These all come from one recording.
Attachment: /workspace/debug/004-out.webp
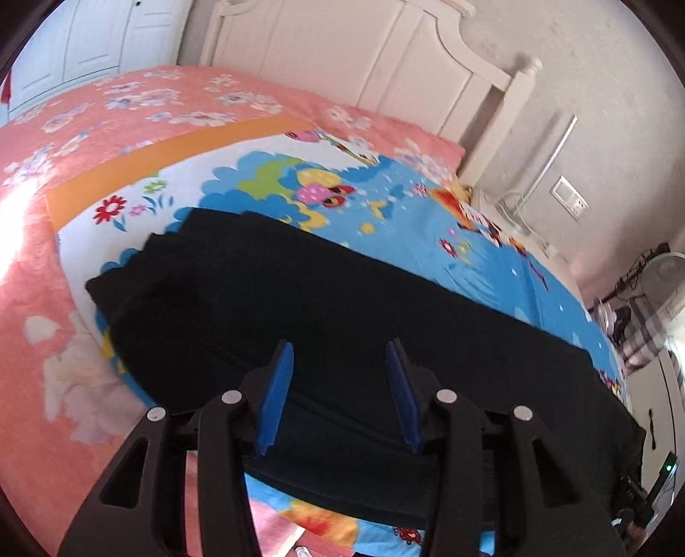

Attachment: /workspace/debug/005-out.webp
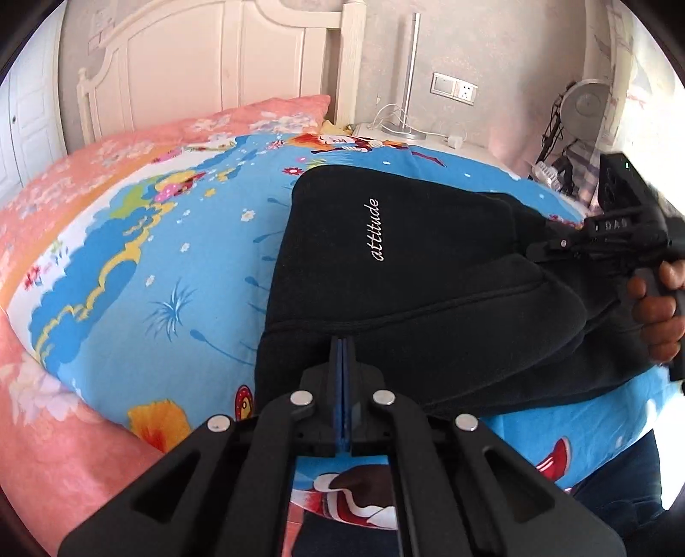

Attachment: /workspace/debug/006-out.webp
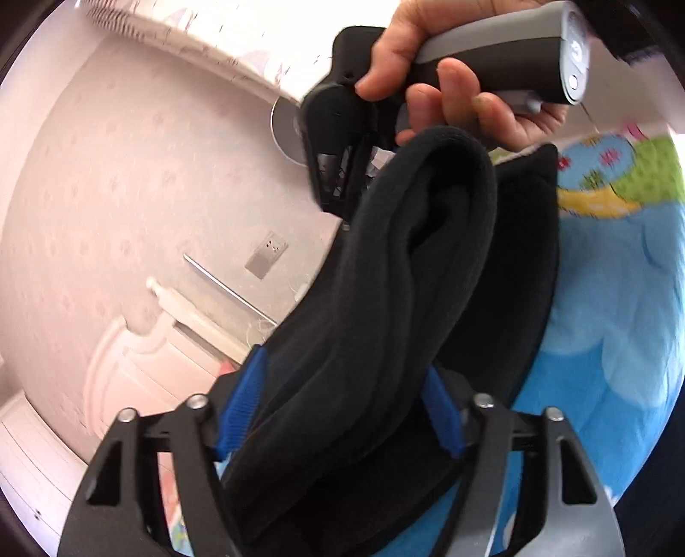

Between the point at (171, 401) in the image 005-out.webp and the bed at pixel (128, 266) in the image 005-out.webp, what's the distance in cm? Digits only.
16.9
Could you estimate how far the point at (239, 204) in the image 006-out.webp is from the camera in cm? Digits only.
96.3
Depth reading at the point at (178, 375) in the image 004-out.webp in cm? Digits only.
12.7
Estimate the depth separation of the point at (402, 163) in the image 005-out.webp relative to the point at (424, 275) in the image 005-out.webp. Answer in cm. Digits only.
25.4
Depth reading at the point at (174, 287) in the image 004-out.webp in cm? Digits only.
15.1
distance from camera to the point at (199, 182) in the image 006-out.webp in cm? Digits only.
91.3
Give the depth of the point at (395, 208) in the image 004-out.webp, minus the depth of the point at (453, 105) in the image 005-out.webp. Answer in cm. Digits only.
-35.3
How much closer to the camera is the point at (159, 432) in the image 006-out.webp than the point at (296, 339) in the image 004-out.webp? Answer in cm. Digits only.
10.6
